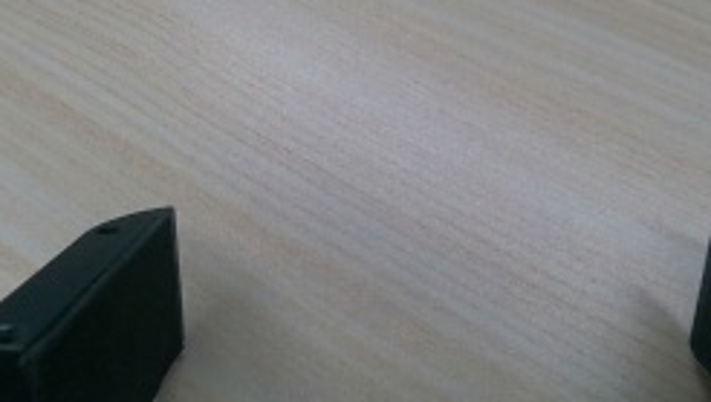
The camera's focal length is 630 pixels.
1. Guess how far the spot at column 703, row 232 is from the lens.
10.9 cm
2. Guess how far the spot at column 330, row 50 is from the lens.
13.0 cm
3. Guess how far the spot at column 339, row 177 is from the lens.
11.6 cm
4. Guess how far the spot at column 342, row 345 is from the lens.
10.1 cm
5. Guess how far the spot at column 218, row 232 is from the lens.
11.1 cm
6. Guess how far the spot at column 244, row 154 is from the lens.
11.9 cm
